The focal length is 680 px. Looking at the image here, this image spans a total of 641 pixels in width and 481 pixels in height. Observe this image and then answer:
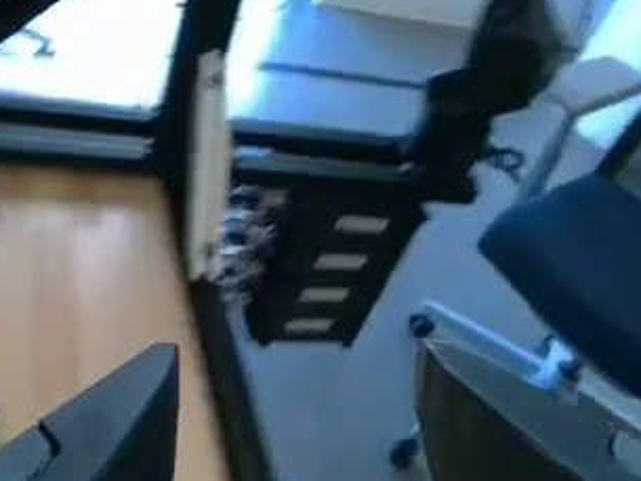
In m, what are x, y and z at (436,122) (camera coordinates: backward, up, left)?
(-0.610, 0.101, -0.096)

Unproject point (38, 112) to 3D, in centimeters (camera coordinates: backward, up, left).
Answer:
(-50.8, 10.1, 22.0)

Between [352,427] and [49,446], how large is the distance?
4.661ft

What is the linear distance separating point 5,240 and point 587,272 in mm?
1061

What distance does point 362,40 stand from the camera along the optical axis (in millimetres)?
3343

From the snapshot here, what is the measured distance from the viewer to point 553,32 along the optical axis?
55.8 centimetres

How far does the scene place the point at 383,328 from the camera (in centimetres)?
170.8

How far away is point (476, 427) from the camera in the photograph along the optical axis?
0.085 metres

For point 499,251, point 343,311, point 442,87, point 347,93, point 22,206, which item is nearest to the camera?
point 22,206

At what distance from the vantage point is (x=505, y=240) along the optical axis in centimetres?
130.0

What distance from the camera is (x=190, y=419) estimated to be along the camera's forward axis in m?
0.376

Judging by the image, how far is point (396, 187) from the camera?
0.611 meters

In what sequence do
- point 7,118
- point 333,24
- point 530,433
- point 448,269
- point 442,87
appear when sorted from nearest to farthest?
point 530,433 → point 7,118 → point 442,87 → point 448,269 → point 333,24

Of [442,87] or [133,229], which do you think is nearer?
[133,229]

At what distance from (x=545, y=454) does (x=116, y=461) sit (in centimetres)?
4.3

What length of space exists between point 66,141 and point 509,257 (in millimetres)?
962

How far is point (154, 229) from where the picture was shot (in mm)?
487

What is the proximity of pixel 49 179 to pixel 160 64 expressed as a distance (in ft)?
0.392

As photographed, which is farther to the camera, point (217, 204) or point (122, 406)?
point (217, 204)

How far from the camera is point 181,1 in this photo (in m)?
0.445

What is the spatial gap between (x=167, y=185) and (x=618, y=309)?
0.912m

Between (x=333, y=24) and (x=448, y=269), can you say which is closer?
(x=448, y=269)

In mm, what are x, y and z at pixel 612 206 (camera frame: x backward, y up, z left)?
(-1483, 67, -582)
